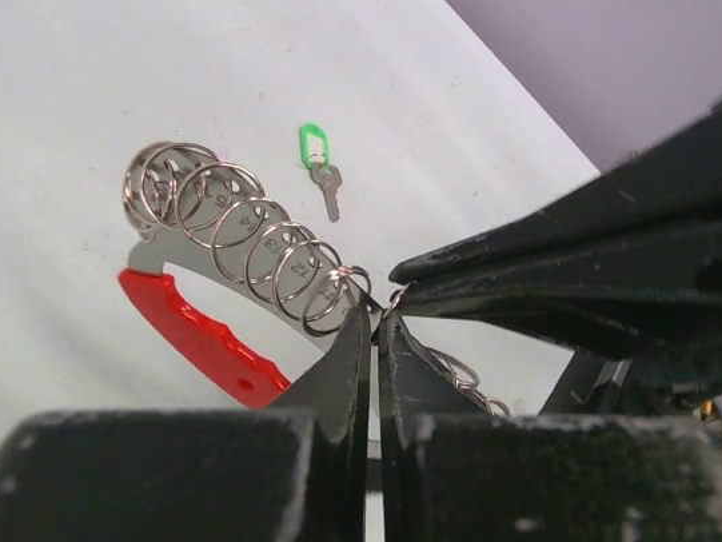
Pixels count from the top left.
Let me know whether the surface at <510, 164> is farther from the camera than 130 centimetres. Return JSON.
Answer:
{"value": false}
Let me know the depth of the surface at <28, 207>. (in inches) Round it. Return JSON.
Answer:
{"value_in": 11}
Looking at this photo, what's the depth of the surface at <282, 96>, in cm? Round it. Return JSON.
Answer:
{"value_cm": 42}
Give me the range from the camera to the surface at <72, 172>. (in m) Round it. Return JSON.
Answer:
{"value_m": 0.30}
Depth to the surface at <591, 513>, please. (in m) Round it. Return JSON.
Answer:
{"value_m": 0.03}
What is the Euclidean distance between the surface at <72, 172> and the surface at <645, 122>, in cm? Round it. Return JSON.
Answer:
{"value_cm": 69}
